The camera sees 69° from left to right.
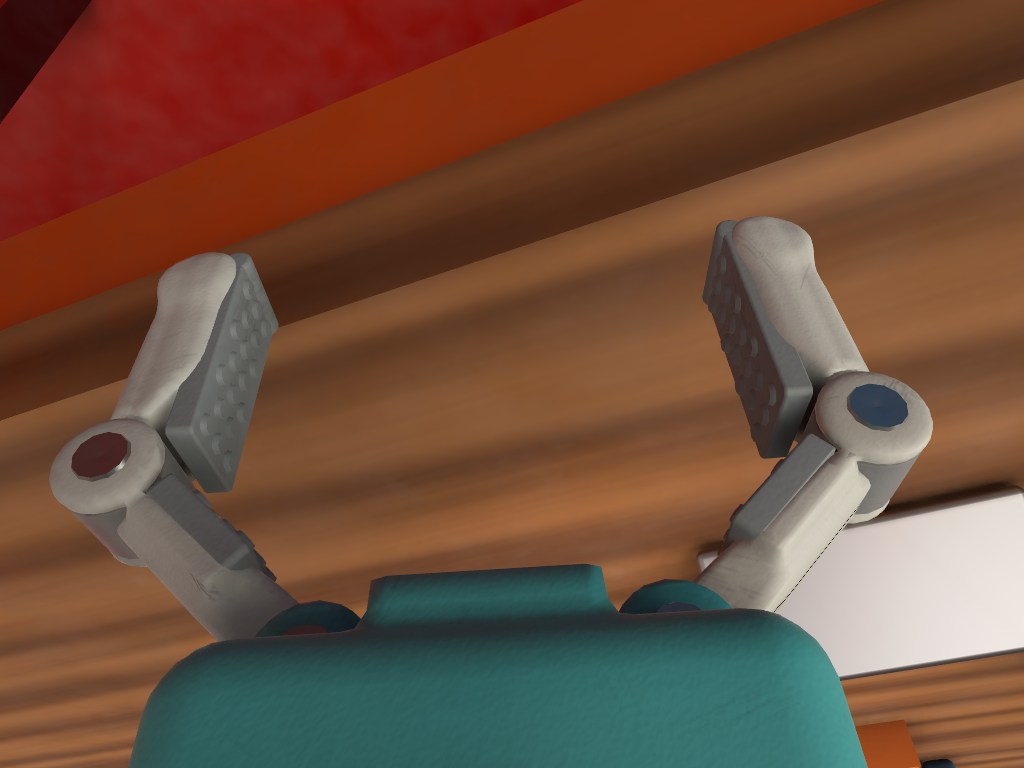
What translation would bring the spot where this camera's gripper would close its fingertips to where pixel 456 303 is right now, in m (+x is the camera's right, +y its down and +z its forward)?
(-0.010, -0.002, 0.066)

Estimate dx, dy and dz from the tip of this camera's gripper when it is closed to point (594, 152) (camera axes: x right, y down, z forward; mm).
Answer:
(24, -39, 65)

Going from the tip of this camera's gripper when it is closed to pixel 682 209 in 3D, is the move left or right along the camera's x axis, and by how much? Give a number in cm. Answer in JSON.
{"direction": "right", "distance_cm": 4.2}

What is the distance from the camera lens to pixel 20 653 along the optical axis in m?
0.34

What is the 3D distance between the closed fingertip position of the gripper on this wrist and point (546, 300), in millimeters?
68

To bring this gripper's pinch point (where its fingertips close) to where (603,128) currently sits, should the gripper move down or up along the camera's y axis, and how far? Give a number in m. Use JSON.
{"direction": "up", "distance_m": 0.047}

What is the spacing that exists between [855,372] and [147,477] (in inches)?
3.38

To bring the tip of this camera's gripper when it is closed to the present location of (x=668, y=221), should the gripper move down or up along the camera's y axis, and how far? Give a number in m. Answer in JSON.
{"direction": "up", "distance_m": 0.019}

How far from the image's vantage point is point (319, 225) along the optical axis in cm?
21.2

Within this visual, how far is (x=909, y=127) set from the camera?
0.15 metres

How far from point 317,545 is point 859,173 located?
0.704 feet

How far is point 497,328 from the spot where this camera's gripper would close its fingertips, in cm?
7.4

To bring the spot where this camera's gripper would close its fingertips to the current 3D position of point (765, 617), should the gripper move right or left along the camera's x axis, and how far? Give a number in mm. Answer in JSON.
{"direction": "right", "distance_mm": 25}

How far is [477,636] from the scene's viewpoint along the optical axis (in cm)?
6.1

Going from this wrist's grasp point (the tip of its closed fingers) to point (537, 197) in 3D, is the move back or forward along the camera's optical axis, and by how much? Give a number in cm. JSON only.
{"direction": "forward", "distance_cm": 6.3}

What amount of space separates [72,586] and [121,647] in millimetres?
64

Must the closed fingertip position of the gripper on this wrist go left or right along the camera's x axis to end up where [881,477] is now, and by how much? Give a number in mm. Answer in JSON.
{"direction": "right", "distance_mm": 47}

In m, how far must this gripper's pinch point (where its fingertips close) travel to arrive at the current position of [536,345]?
0.08

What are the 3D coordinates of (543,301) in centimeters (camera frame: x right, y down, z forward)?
(0.8, -2.1, 18.6)

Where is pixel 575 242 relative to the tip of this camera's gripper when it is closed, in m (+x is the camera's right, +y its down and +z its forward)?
(0.019, -0.015, 0.053)
